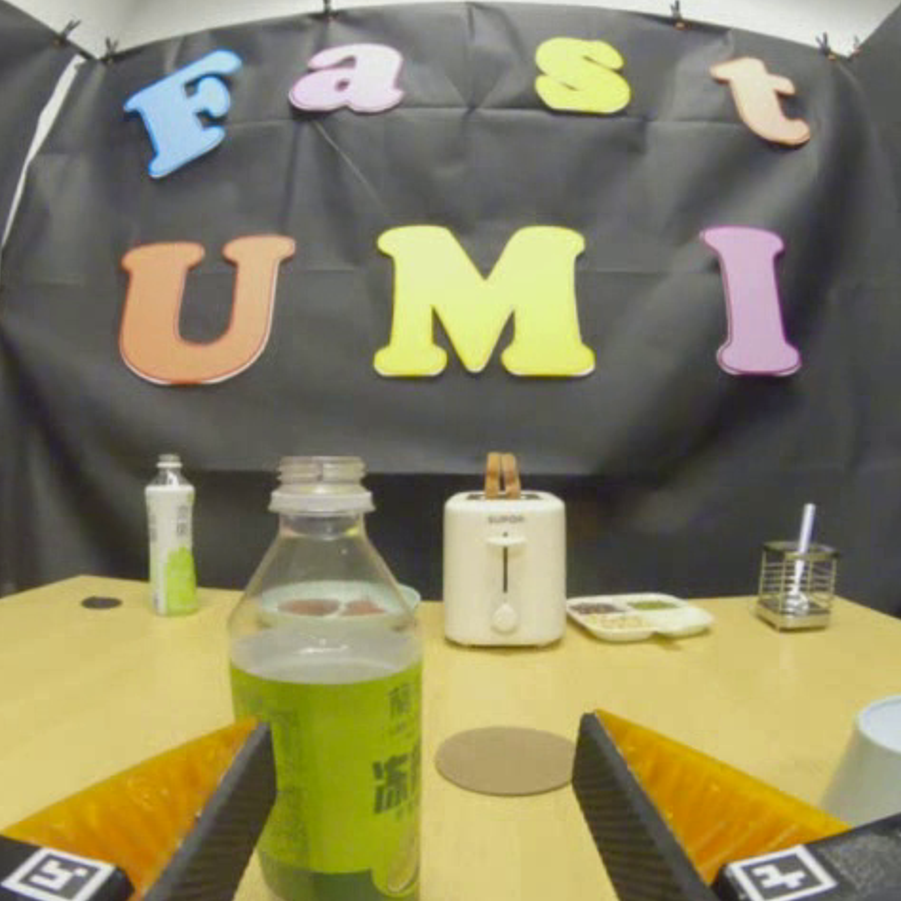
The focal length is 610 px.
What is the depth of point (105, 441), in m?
0.89
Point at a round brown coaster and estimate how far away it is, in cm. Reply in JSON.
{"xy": [506, 759], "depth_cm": 33.5}
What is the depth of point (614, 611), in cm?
66.6
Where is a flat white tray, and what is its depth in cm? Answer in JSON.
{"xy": [641, 614], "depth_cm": 63.9}
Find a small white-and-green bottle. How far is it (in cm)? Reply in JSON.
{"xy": [173, 536], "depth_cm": 68.3}
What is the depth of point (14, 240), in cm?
86.6
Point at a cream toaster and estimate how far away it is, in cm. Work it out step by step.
Pixel: (506, 567)
Opposite edges: (443, 550), (565, 550)
Apparent size = 565 - 443 = 122 px
Real size ≈ 12.2 cm
Distance = focal length * real size / apparent size = 610 * 12.2 / 122 = 61.0 cm
